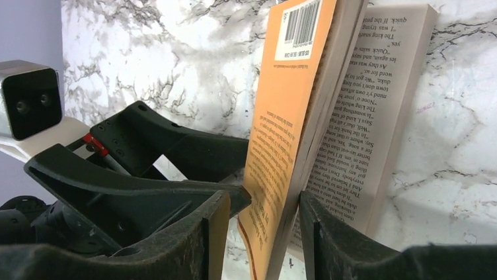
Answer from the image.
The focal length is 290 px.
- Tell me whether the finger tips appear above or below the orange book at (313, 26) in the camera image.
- below
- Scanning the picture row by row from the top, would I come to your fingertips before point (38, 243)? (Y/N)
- Y
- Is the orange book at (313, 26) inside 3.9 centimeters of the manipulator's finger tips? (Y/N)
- N
